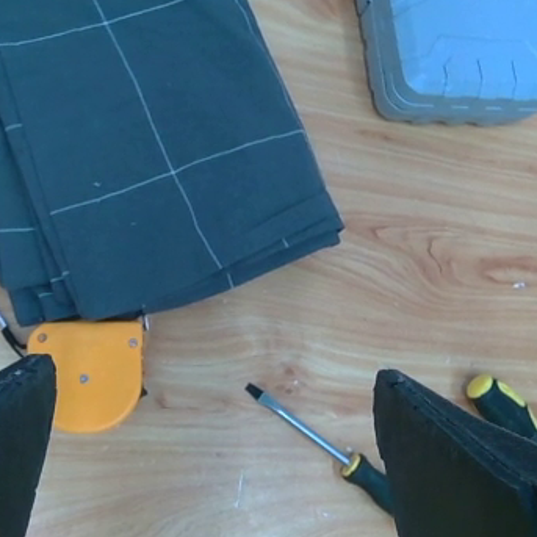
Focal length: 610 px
Operator: How far apart sideways are the gripper tips and the screwdriver at [359, 473], and in what direction?
Robot: 8.1 centimeters right
Operator: How far away does the screwdriver at [359, 473] sit from the point where this was shot?
Robot: 34.7 centimeters
